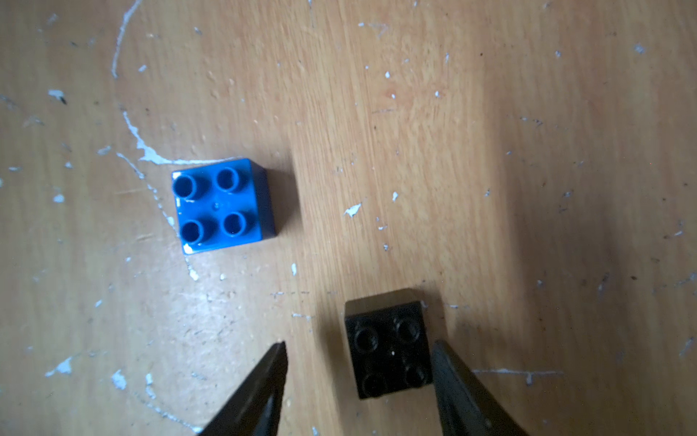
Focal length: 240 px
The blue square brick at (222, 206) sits 9.4 centimetres from the camera.
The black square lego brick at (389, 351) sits 9.6 centimetres from the camera.
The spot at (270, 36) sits 11.5 centimetres from the camera.
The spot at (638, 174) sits 11.9 centimetres from the camera.
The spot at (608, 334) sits 11.7 centimetres from the camera.
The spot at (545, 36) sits 11.9 centimetres from the camera.
